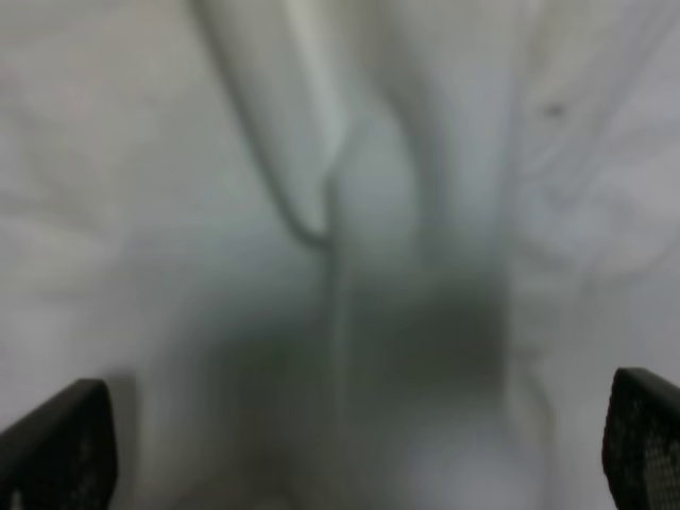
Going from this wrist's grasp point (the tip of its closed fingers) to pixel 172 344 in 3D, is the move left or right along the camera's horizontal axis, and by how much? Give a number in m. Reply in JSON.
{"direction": "left", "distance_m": 0.040}

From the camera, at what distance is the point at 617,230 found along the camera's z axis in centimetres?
15.3

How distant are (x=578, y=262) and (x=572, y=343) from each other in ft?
0.069

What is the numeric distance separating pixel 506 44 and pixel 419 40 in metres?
0.020

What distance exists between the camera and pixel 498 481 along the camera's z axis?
16.5 centimetres

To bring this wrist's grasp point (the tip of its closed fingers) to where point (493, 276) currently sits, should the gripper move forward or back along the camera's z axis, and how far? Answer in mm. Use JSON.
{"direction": "forward", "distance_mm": 30}

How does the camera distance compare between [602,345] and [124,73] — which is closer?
[124,73]

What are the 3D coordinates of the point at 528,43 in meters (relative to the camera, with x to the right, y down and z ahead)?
(0.040, -0.045, 0.135)

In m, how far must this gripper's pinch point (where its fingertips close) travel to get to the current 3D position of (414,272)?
0.039

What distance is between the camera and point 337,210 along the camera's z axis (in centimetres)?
13.6

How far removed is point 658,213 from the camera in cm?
15.4

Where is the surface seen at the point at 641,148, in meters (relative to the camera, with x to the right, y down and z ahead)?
(0.070, -0.026, 0.149)

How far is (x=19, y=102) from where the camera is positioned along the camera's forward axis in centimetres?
11.7

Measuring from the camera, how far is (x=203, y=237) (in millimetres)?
131

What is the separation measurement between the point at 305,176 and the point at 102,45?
44 millimetres

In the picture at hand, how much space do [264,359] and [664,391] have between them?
0.259 ft

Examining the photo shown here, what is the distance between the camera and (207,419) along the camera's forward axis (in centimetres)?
14.4

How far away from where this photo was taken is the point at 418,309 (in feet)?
0.483

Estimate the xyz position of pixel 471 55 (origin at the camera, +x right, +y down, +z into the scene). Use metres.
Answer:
(0.028, -0.042, 0.133)

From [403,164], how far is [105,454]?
0.081 m

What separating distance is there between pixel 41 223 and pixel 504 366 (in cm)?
10.8

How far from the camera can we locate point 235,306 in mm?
138

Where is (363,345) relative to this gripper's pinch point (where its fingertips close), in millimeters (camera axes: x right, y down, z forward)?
(1, -11, 26)
